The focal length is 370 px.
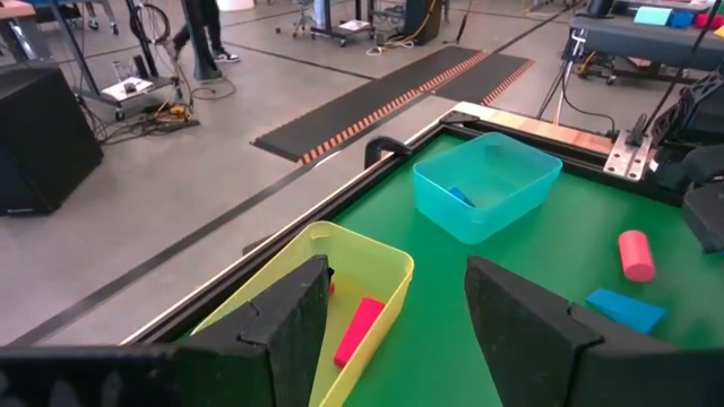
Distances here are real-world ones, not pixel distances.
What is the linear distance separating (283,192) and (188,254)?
1.866ft

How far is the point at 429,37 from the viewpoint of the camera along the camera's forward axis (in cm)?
407.2

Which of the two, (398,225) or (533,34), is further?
(533,34)

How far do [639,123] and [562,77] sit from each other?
0.54 meters

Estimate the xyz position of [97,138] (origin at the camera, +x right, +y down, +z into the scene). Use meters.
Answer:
(-1.794, -0.459, 2.432)

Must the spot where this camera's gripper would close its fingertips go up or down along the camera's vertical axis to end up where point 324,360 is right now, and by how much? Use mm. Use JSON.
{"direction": "down", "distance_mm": 127}

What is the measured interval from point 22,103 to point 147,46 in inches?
54.63

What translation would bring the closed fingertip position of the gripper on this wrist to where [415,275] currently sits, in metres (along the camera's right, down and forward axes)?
(0.049, 0.061, 0.322)

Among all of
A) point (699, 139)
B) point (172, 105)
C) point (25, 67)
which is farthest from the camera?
point (172, 105)

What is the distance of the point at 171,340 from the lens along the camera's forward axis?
362 millimetres

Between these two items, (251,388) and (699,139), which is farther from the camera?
(699,139)

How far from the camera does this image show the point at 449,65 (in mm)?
3483

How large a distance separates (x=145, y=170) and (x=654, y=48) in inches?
95.23

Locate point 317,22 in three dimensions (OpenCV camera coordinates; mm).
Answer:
(-547, -2109, 4156)

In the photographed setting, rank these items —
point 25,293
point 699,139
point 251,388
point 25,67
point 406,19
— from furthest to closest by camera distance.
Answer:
point 406,19
point 25,67
point 25,293
point 699,139
point 251,388

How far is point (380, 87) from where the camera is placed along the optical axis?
3072 mm

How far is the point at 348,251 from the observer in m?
0.40

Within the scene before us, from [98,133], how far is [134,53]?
4.502 ft

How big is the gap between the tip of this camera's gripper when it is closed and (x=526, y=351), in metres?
0.04

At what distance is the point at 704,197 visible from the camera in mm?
323

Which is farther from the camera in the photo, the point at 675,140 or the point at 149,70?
the point at 149,70

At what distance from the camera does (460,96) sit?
2907 mm

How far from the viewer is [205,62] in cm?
320.6

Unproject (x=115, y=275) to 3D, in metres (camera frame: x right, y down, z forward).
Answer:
(-1.067, 0.293, 1.553)

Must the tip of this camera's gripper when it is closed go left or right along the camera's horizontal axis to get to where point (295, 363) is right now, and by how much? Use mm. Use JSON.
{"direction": "left", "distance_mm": 24}

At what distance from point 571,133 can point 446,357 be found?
0.54 meters

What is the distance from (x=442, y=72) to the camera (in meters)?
3.33
